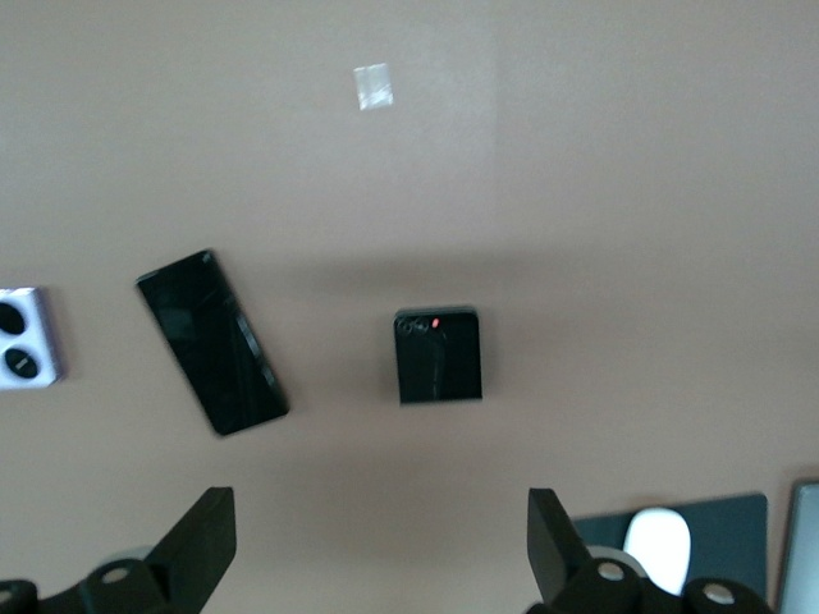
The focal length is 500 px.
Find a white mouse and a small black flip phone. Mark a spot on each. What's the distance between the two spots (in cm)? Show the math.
White mouse: pixel (655, 544), depth ≈ 46.5 cm
Small black flip phone: pixel (439, 354), depth ≈ 41.6 cm
Difference in the image plane ≈ 27.7 cm
Depth difference = 46.5 − 41.6 = 4.9 cm
Distance = √(difference in the image plane² + depth difference²) = √(27.7² + 4.9²) = 28.1 cm
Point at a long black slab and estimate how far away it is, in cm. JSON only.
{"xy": [211, 340], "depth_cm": 41.9}
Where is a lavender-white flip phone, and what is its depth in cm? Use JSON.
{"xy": [26, 335], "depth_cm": 41.4}
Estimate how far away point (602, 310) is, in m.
0.42
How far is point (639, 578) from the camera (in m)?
0.10
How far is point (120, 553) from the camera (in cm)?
49.0
